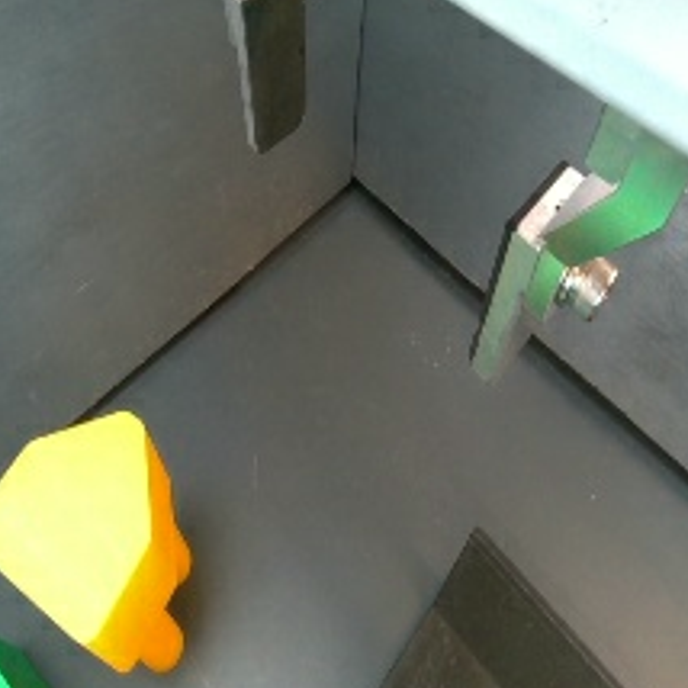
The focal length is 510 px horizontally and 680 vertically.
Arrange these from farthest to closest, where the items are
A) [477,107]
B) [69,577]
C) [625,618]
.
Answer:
1. [477,107]
2. [625,618]
3. [69,577]

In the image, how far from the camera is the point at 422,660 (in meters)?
0.25

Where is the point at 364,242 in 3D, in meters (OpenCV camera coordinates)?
(0.016, -0.058, 0.385)

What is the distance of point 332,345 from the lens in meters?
0.34

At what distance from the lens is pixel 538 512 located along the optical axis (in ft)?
0.96

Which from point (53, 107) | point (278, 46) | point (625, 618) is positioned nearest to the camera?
point (278, 46)

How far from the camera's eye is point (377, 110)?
15.34 inches

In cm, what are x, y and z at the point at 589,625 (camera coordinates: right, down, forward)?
(12.9, 11.0, 26.5)

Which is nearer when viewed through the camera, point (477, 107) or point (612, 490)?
point (612, 490)

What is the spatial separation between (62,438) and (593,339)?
0.965ft

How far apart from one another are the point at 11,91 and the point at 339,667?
0.30m

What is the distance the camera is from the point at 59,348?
301 mm

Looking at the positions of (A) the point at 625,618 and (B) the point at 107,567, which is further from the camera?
(A) the point at 625,618

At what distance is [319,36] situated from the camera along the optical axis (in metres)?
0.38

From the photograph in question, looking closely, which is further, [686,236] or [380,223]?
[380,223]

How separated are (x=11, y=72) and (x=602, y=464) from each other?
0.39 m

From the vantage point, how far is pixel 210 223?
34.4 centimetres

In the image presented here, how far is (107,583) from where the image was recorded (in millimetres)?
175

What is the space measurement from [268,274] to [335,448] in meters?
0.12

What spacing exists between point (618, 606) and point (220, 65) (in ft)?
1.14

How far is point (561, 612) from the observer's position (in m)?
0.27

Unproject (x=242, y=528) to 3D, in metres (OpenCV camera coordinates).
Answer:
(-0.057, 0.078, 0.287)

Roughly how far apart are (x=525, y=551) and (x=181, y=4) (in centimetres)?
33.1
